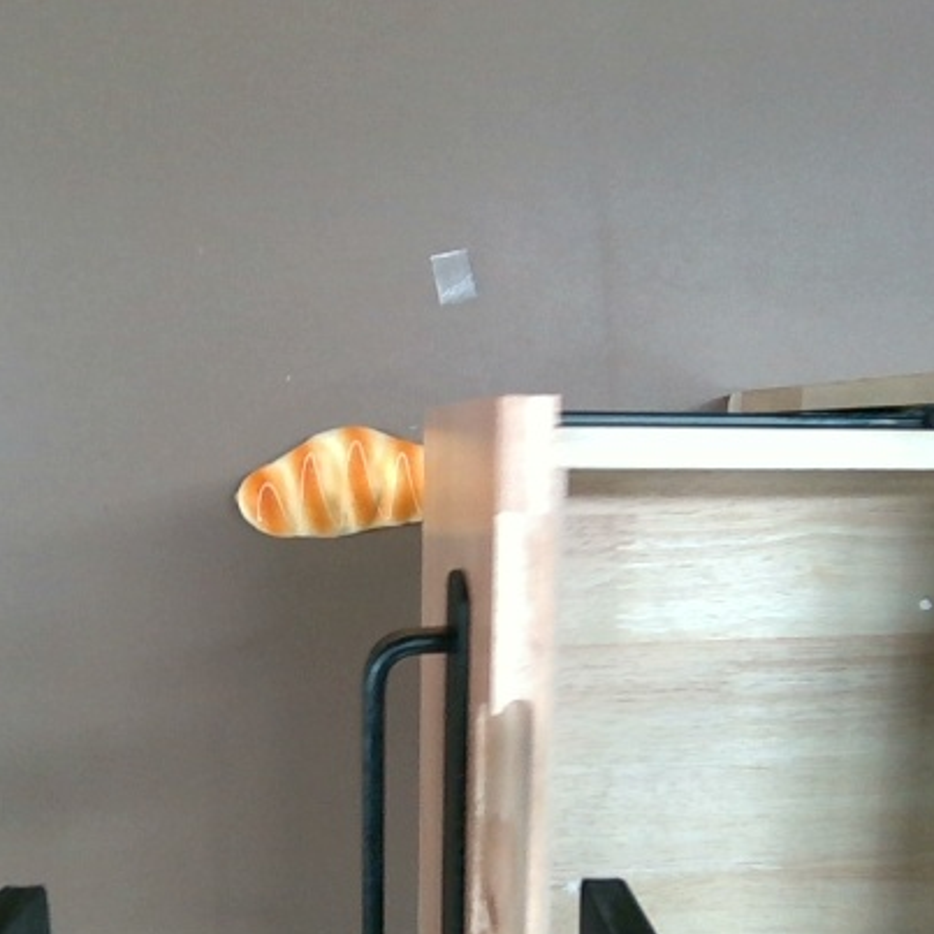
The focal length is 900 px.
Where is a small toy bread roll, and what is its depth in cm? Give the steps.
Location: (351, 478)
Edge pixels: (330, 432), (330, 536)
Size in the image = 536 - 432 = 104 px
Actual size ≈ 6.1 cm
Depth = focal length * actual size / size in the image = 900 * 6.1 / 104 = 52.8 cm
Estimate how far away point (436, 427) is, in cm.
34.7
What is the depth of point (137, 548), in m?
0.546
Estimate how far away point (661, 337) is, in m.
0.563
